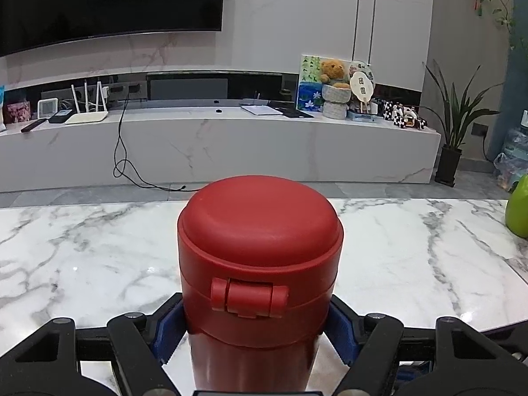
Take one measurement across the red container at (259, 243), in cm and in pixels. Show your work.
Physical span ≈ 5.2 cm
Edges: (181, 284), (333, 284)
Apparent span = 333 - 181 = 152 px
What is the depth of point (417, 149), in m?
1.631
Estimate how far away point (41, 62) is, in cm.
129.6
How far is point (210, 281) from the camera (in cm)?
10.1
